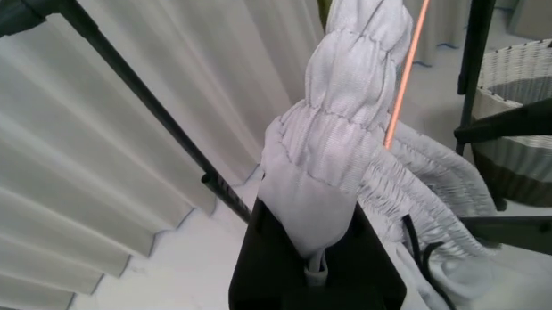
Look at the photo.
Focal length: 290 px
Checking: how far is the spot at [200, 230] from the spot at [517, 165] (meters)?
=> 1.33 m
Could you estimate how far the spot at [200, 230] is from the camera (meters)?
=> 1.47 m
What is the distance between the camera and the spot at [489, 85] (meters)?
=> 1.01 m
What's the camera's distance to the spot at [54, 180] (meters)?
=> 1.09 m
